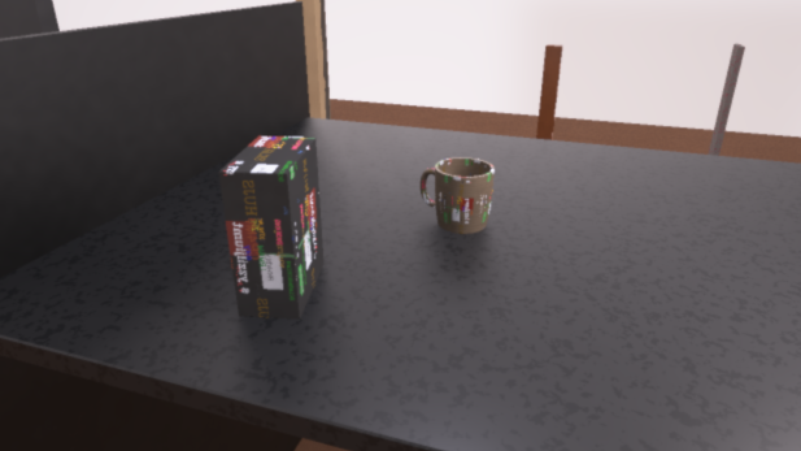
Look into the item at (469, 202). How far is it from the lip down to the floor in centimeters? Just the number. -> 8.9
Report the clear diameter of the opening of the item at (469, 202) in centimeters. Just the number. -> 8.2
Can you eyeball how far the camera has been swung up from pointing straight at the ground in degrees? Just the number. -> 64
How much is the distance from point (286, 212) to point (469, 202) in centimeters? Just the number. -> 31.7
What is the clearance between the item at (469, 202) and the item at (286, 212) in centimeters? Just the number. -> 19.5
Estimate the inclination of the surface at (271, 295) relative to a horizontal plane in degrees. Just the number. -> 90
